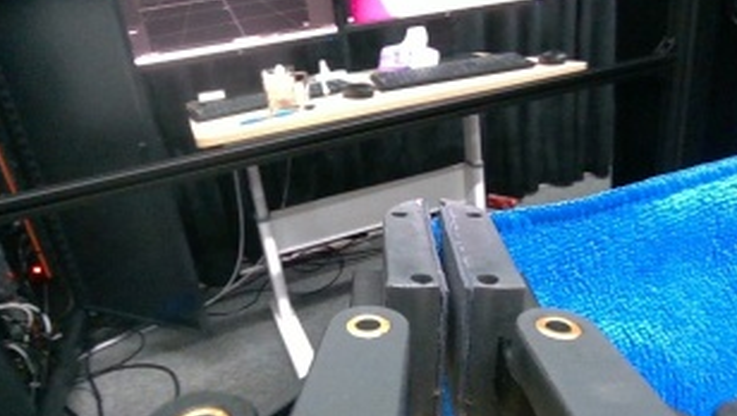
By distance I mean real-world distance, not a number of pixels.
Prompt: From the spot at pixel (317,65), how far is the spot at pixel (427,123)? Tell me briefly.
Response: Just about 0.92m.

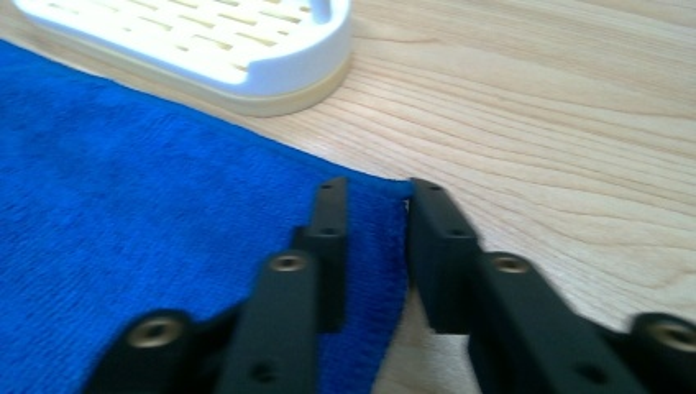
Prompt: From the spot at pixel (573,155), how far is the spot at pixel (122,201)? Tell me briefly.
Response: Just about 0.15m.

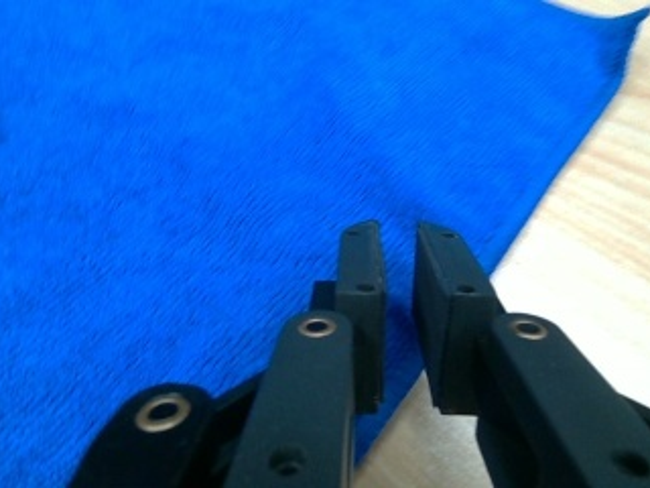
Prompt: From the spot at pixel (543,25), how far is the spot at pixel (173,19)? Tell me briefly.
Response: Just about 0.15m.

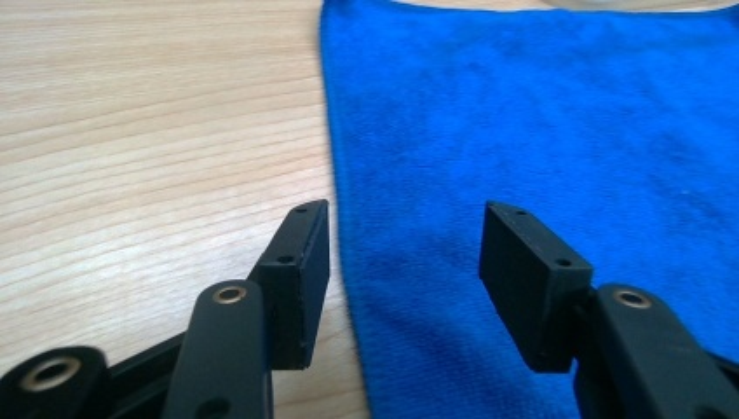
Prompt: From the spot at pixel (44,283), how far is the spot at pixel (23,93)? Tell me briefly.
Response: Just about 0.09m.

